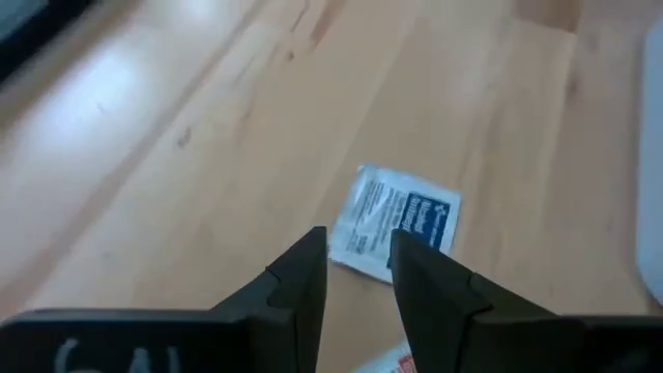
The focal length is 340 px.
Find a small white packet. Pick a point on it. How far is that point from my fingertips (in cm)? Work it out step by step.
Where the fingertips would meet: at (364, 248), depth ≈ 11.0 cm
Small white packet: at (395, 201), depth ≈ 15.4 cm
Ahead = object depth − fingertip depth = 15.4 − 11.0 = 4.4 cm
Right of the fingertips ≈ 1.8 cm
Down from the fingertips ≈ -1.4 cm
Total distance = √(ahead² + right² + down²) = √(4.4² + 1.8² + (-1.4)²) = 5.0 cm
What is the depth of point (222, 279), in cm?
13.9
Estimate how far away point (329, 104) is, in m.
0.178
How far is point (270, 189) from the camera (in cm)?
15.7
